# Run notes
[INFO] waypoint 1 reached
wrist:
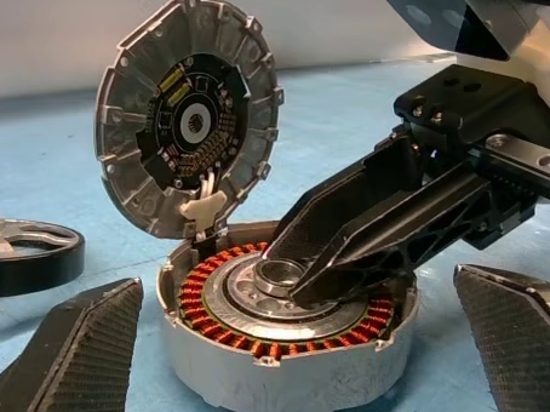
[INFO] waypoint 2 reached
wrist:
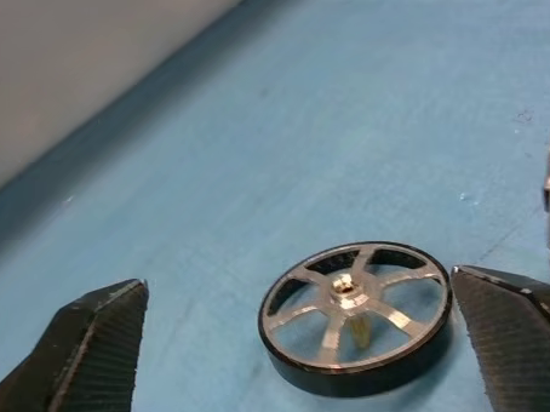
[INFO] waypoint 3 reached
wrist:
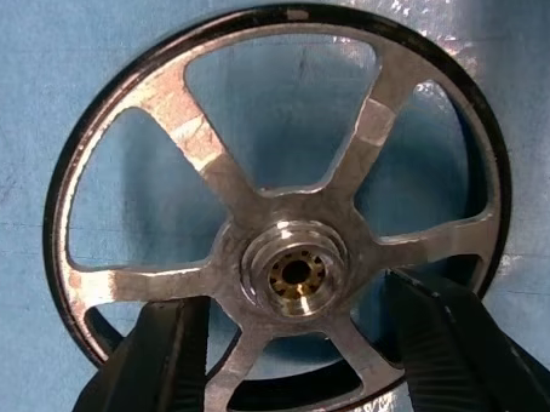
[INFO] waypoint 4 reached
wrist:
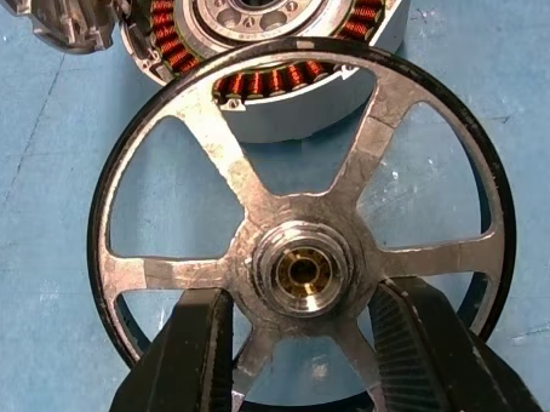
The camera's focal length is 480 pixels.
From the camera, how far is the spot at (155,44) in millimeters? Approximately 153 mm.
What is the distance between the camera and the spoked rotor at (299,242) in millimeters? Approximately 89 mm.
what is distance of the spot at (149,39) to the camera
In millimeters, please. Approximately 155 mm.
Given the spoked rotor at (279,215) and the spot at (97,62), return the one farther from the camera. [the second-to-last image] The spot at (97,62).
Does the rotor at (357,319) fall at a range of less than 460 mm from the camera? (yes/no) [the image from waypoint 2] Yes.
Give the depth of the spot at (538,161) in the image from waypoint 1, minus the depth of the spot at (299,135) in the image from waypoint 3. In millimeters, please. 32 mm.
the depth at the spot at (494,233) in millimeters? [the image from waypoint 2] Approximately 240 mm.
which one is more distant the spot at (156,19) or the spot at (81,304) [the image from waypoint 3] The spot at (156,19).
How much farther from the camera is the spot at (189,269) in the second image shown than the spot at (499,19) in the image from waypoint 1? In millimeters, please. 163 mm.
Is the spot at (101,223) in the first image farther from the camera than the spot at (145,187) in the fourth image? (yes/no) Yes.
